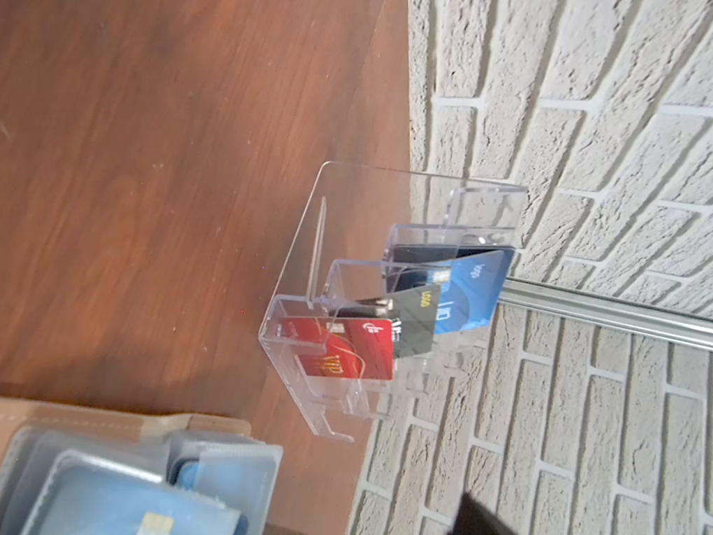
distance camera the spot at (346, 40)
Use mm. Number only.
261
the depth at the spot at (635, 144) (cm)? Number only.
57.2
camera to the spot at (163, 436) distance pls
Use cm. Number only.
14.5
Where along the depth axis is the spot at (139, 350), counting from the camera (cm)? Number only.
12.8
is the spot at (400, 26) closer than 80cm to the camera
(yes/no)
Yes.
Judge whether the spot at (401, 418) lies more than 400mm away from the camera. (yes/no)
Yes.
